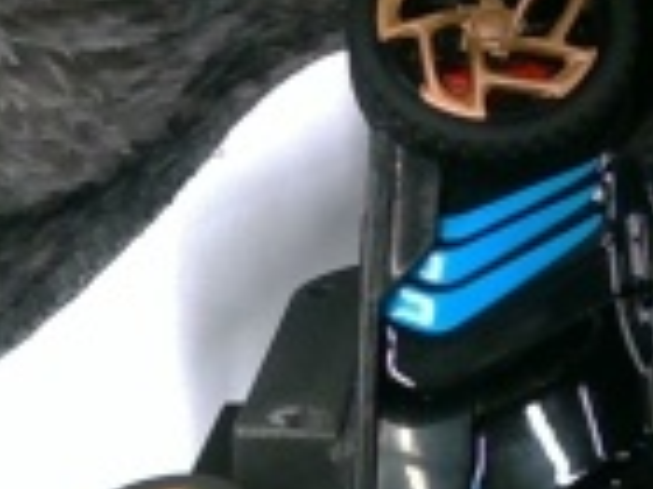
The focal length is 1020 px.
[INFO] the surface at (342, 230) distance from lens (m): 0.195
[INFO] sensor-to-surface at (254, 207) distance (m): 0.202
[INFO] the surface at (258, 202) distance from viewpoint (m): 0.202
[INFO] measured distance the surface at (571, 472) to the surface at (440, 114) (m): 0.030
[INFO] lens-to-surface at (594, 11) distance (m): 0.080
[INFO] dist the surface at (258, 202) to the surface at (342, 230) (m): 0.019
[INFO] the surface at (440, 114) depth value (m): 0.079
